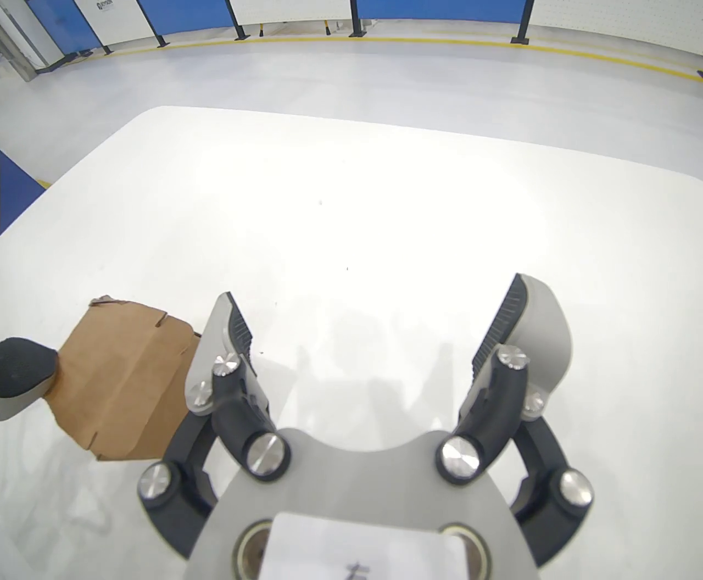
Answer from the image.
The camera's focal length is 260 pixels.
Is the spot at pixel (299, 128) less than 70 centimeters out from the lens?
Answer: yes
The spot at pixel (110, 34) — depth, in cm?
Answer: 331.1 centimeters, roughly.
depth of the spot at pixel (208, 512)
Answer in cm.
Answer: Looks like 6.1 centimeters.
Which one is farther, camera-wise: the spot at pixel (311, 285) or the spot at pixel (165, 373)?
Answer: The spot at pixel (311, 285) sits farther back.
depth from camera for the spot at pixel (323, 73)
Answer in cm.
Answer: Roughly 218.6 centimeters from the viewpoint.
